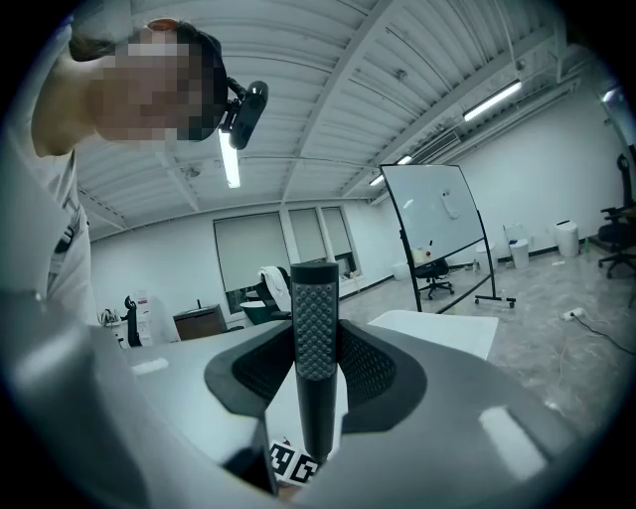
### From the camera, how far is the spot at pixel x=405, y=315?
0.93 metres

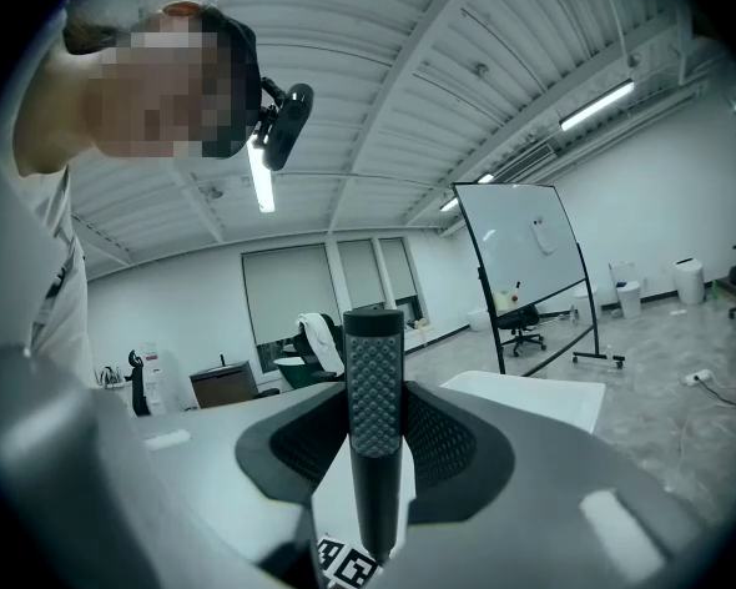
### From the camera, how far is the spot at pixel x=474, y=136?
1.83 metres

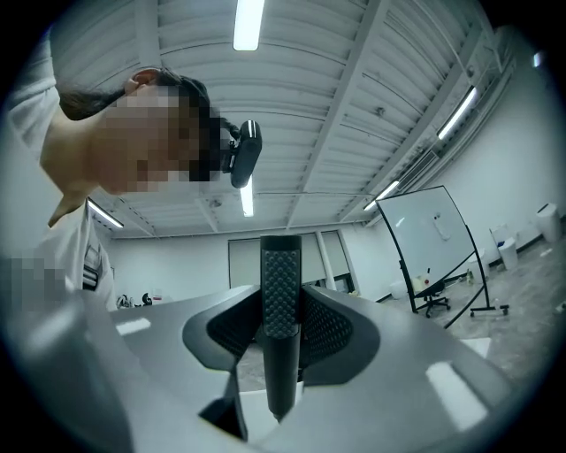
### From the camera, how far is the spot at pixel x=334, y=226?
4.20 metres

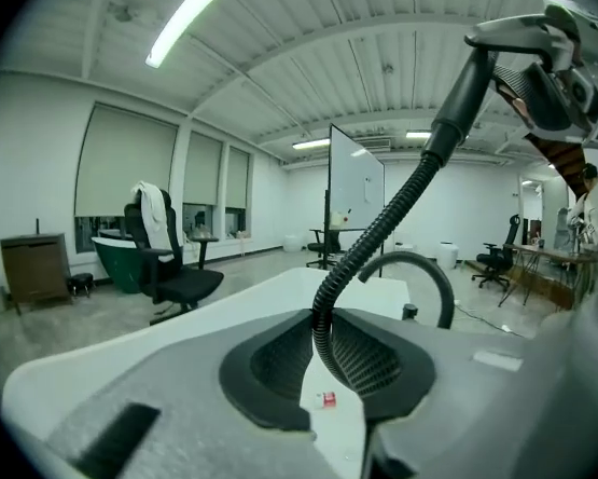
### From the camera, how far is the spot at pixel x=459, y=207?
2.75 metres

